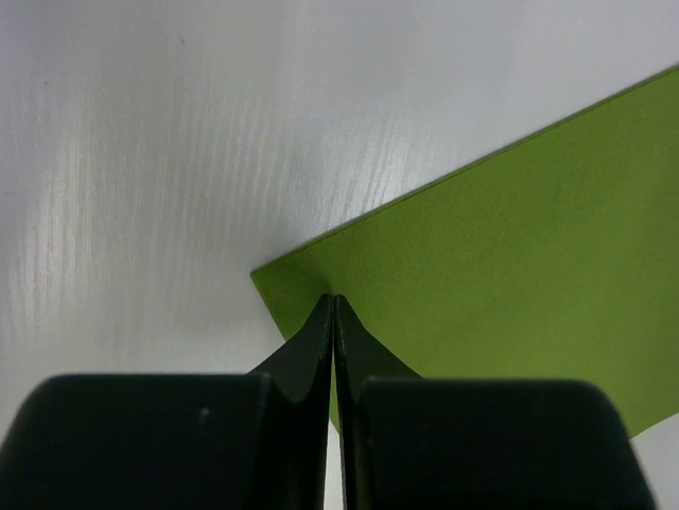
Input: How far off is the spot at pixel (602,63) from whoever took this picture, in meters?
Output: 0.152 meters
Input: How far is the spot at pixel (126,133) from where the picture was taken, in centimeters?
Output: 11.9 centimeters
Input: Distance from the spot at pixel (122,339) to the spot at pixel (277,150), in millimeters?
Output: 82 millimeters
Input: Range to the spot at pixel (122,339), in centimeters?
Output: 14.0 centimeters
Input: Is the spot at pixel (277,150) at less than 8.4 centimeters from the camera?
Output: no
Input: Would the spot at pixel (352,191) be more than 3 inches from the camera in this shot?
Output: yes
